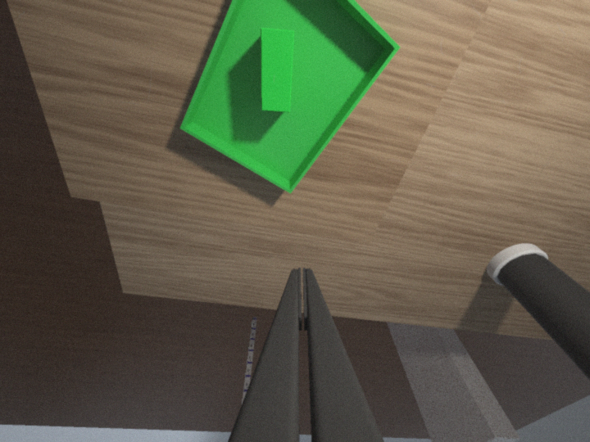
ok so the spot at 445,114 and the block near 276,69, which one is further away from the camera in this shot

the spot at 445,114

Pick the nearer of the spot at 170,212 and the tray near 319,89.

the tray near 319,89

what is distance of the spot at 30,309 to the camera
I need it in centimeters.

roughly 183.5 centimeters

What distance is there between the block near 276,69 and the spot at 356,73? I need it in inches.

roughly 3.9 inches

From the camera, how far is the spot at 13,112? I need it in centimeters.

roughly 108.1 centimeters

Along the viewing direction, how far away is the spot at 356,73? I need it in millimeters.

roughly 272 millimeters

